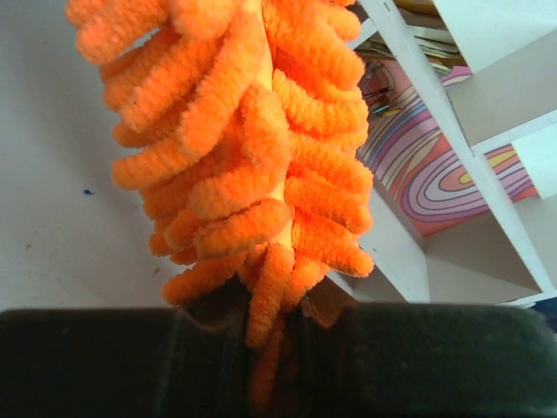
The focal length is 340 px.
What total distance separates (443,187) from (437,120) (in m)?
0.553

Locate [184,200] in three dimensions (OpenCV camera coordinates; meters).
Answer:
(-0.027, -0.002, 0.098)

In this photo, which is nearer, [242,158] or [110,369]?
[110,369]

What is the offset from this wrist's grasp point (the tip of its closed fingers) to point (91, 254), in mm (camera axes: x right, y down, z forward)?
(-144, 18, 116)

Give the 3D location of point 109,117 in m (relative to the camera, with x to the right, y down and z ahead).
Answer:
(-0.166, -0.089, 0.333)

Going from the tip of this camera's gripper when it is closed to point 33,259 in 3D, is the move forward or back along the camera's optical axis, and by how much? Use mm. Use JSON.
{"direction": "forward", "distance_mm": 85}

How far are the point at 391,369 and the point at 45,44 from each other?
400 mm

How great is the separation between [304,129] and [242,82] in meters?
0.026

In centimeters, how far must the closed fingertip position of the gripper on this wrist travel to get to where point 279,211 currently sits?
6.3

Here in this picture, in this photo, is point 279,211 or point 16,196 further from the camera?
point 16,196

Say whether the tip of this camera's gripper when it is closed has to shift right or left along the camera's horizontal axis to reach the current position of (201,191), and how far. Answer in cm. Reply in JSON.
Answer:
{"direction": "left", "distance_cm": 1.7}

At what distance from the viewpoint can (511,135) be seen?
0.859ft

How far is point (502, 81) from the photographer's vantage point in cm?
31.5

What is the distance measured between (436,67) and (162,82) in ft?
1.259

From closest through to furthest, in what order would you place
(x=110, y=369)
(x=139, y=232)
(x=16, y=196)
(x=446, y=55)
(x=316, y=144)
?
(x=110, y=369), (x=316, y=144), (x=16, y=196), (x=139, y=232), (x=446, y=55)

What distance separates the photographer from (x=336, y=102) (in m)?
0.098

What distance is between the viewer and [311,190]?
0.102 metres

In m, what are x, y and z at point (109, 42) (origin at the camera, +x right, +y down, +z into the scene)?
(-0.040, -0.039, 0.079)

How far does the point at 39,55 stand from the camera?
30.6cm

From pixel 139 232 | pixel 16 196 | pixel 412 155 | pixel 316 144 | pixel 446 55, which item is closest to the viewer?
pixel 316 144

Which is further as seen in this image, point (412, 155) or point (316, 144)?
point (412, 155)

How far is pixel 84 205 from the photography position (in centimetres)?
27.8

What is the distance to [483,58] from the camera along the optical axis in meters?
0.348

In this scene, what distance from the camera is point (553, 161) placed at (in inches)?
15.34

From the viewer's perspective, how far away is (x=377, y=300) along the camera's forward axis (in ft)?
1.617

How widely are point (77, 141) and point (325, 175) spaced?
0.277 metres

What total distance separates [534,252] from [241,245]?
0.372 m
